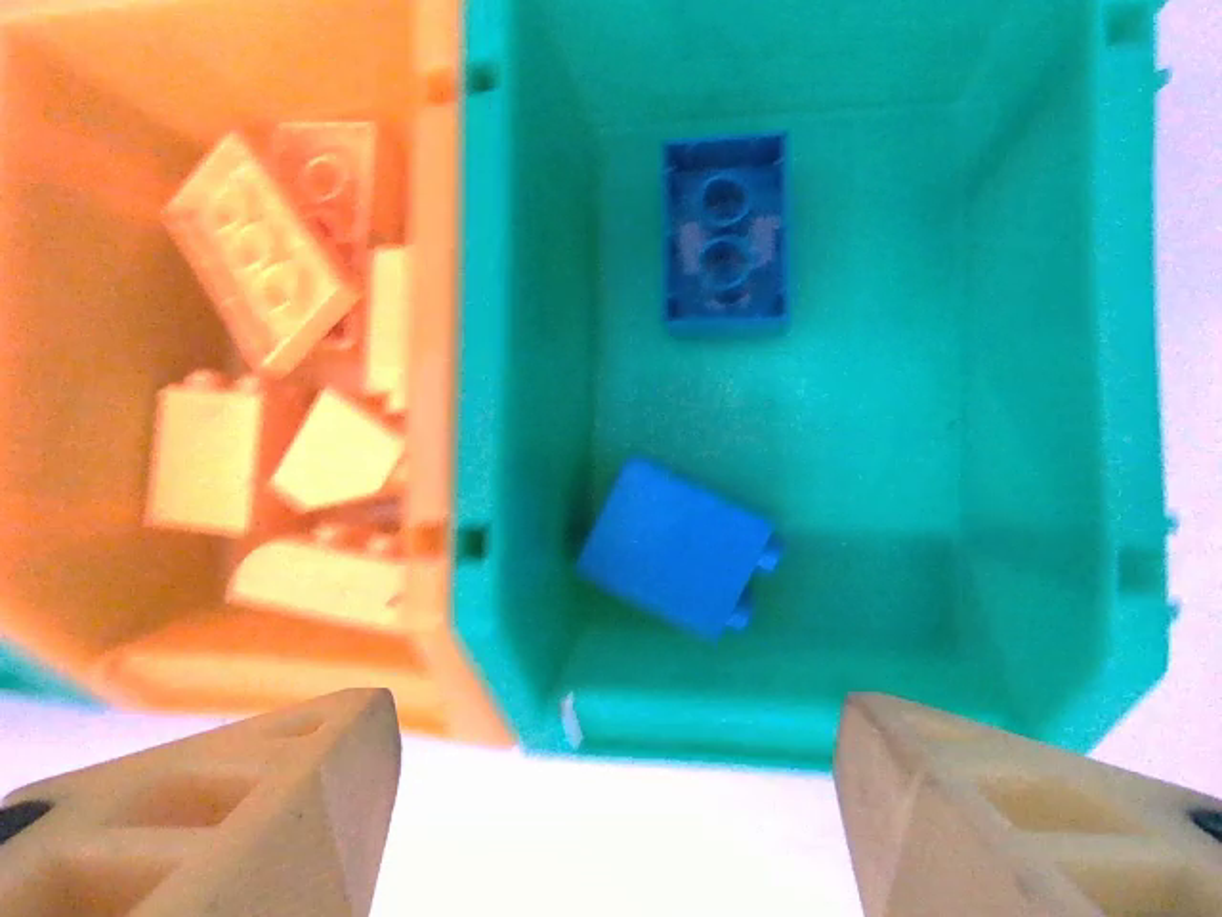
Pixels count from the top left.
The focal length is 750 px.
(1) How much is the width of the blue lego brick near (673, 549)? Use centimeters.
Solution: 4 cm
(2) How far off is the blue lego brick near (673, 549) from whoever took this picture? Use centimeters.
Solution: 18 cm
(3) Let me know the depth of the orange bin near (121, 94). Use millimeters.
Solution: 194 mm
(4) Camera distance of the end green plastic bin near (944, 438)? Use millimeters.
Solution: 196 mm
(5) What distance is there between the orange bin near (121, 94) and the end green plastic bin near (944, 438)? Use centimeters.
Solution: 23 cm
